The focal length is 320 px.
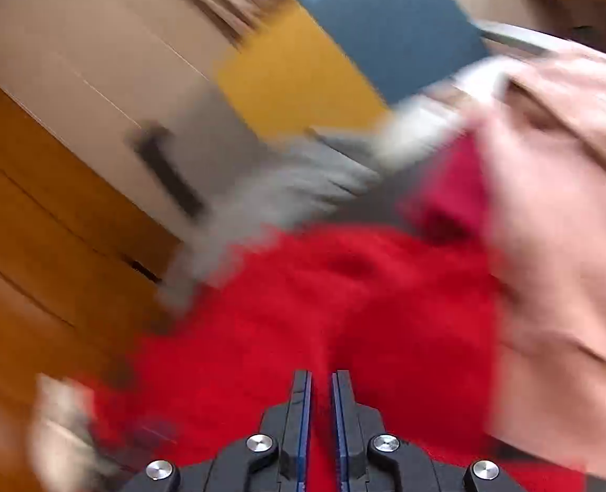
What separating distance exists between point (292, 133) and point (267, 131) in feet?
0.309

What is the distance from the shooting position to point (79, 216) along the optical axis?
1.242 metres

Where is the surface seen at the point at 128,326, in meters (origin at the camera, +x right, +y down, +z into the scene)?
(-0.745, 0.315, 1.204)

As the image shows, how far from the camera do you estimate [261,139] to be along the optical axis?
106.7cm

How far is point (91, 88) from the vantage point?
4.006ft

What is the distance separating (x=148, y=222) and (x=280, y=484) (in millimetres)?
1674

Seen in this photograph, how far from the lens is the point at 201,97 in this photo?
4.062ft

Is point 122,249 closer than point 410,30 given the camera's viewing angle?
No

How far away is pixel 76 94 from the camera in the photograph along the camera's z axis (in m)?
1.229

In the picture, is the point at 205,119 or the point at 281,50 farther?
the point at 205,119

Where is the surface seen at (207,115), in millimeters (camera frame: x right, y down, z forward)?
(-410, -575, 1290)

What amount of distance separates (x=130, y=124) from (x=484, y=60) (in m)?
1.467

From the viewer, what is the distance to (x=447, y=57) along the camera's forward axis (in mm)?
731

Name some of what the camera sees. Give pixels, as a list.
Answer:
- sweater (298,304)

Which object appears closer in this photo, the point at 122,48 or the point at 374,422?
the point at 374,422

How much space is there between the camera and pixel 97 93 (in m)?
1.238

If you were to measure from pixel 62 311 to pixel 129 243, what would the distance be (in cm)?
47.0

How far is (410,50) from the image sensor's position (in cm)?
76.2
